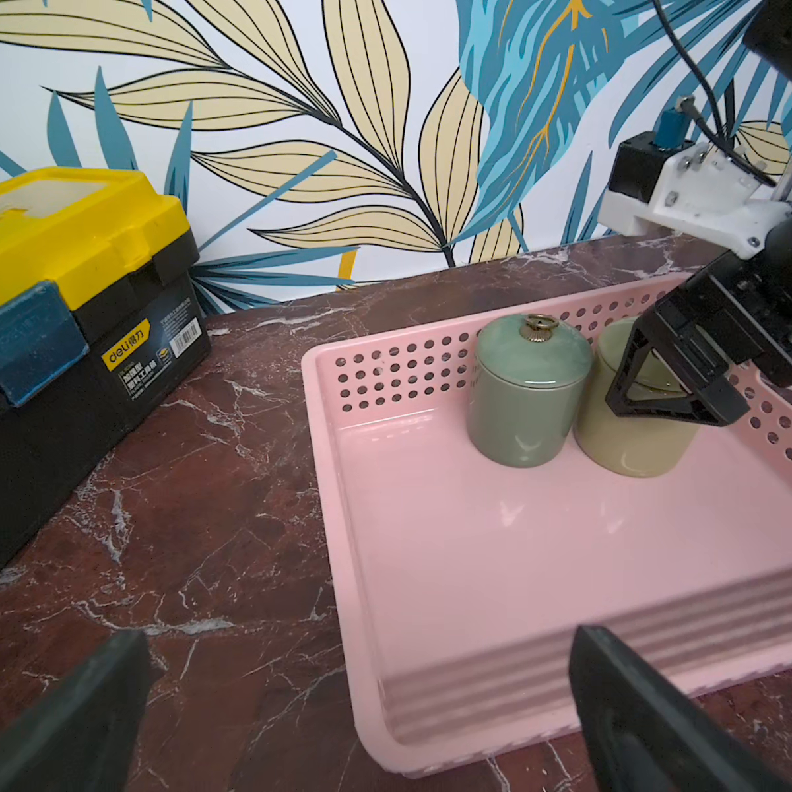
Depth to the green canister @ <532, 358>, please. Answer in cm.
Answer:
30.3 centimeters
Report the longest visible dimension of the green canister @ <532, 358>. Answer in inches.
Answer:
4.3 inches
